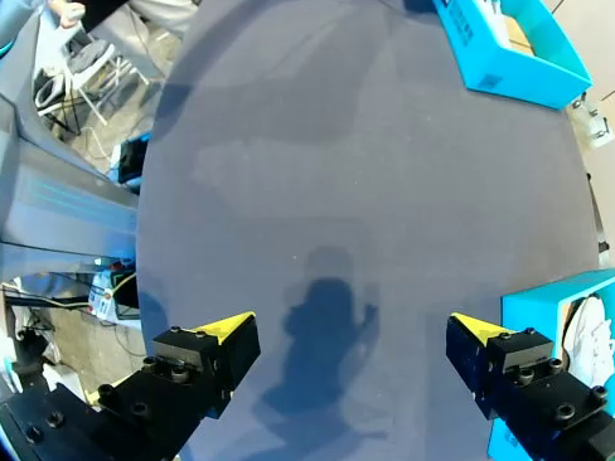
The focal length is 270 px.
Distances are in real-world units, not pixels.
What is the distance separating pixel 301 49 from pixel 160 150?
341mm

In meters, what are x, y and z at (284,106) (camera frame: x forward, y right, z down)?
(0.430, -0.047, -0.216)

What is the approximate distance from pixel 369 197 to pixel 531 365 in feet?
1.166

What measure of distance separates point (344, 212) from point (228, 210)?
0.184m

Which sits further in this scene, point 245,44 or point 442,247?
point 245,44

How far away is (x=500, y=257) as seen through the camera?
36.0cm

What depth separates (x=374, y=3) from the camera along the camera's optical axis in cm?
45.7

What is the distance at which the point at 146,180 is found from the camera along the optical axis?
439 millimetres

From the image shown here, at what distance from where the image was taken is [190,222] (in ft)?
1.373

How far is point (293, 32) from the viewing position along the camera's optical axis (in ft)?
1.501

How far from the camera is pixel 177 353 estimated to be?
0.242ft

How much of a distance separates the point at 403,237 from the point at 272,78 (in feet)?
1.224

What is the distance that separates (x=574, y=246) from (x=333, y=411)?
22.61 inches

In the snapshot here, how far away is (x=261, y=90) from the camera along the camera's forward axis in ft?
1.444

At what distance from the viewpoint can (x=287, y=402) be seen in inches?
14.39

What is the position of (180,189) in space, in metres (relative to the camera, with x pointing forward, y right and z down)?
(0.428, -0.227, -0.069)

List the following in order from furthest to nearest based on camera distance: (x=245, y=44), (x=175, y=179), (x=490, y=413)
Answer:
1. (x=245, y=44)
2. (x=175, y=179)
3. (x=490, y=413)

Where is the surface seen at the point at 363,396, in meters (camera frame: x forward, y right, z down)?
(0.356, 0.077, 0.265)

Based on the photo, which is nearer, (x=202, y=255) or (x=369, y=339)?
(x=369, y=339)

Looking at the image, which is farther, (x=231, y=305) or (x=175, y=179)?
(x=175, y=179)

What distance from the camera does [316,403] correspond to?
0.361 meters

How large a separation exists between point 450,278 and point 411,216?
11.9 centimetres

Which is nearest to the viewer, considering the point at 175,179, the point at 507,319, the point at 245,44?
the point at 507,319
